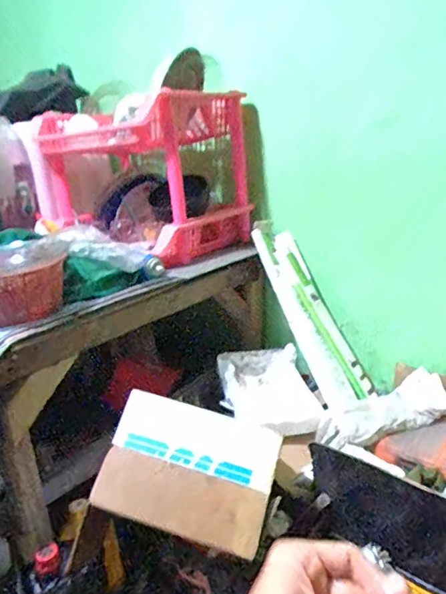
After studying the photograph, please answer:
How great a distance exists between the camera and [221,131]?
1.111 meters

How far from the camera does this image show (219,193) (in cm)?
122.5

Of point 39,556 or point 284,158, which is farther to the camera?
point 284,158

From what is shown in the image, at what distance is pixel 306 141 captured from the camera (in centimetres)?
116.2

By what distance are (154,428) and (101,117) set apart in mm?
877

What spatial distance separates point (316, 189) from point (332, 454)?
2.085ft

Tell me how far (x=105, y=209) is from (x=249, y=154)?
381 mm

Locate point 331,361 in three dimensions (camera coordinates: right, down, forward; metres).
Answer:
(0.244, 0.145, 1.052)

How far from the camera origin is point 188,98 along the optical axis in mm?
971

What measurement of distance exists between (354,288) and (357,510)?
52.3cm

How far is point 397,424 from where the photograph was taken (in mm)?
927

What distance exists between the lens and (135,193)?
1.158 meters

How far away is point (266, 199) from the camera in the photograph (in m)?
1.170

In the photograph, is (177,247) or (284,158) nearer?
(177,247)

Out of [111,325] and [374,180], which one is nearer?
[111,325]

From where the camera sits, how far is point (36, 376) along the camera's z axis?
75.9 cm

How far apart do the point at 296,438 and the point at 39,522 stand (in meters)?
0.534

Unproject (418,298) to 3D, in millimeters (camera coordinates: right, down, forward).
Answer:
(427, 4, 1020)

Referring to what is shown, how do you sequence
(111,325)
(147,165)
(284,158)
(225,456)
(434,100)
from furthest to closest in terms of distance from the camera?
(147,165), (284,158), (434,100), (111,325), (225,456)

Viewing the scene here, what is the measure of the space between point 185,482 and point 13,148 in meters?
0.975

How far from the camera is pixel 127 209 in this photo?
1144 mm

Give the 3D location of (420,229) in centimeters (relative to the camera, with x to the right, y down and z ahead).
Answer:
(42.8, -14.6, 101.1)

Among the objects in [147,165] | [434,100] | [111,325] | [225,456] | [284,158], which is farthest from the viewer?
[147,165]
